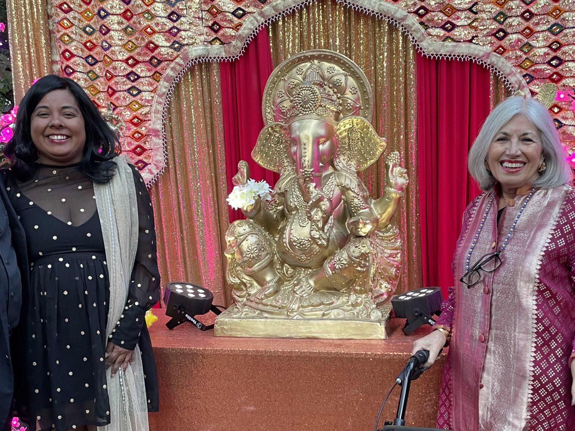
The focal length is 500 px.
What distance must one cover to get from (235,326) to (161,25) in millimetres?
2404

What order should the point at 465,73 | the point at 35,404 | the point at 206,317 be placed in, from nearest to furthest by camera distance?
the point at 35,404 < the point at 206,317 < the point at 465,73

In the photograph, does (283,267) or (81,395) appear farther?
(283,267)

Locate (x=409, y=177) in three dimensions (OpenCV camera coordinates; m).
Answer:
(0.88, -0.28, 3.62)

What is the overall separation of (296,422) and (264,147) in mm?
1365

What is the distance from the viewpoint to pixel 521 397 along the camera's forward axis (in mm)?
1402

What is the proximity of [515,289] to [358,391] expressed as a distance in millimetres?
970

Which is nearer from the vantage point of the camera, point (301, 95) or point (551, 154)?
point (551, 154)

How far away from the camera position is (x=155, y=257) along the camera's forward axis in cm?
194

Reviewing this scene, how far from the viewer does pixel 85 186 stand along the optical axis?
1.84 metres

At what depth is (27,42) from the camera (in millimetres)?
3663

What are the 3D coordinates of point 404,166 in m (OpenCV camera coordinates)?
(0.84, -0.35, 3.56)

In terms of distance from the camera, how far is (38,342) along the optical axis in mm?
1729

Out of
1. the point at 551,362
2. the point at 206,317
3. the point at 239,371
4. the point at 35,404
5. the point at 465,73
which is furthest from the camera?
the point at 465,73

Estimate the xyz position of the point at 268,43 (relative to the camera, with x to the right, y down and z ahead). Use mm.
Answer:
(-135, -1228, 3613)

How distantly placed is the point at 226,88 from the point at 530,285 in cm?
288

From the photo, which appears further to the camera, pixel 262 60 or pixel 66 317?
pixel 262 60

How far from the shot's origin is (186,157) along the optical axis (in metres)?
3.94

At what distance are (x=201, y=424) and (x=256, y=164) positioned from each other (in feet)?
6.54

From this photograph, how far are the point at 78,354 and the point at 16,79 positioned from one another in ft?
8.90

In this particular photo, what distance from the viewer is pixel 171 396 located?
7.64 feet

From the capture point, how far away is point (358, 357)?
83.2 inches

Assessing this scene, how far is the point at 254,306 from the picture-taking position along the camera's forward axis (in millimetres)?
2488
